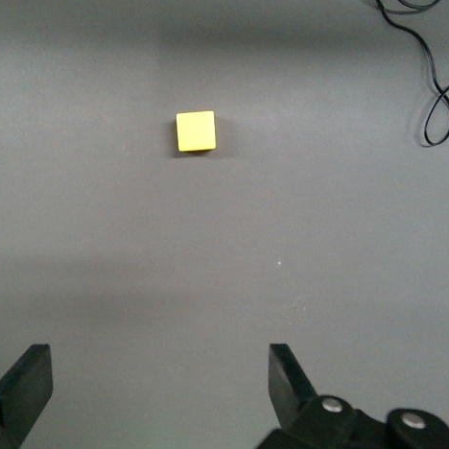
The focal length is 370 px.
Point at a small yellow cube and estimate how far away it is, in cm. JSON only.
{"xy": [195, 126], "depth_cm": 49.8}
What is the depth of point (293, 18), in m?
0.513
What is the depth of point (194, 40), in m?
0.524
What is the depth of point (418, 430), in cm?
9.1
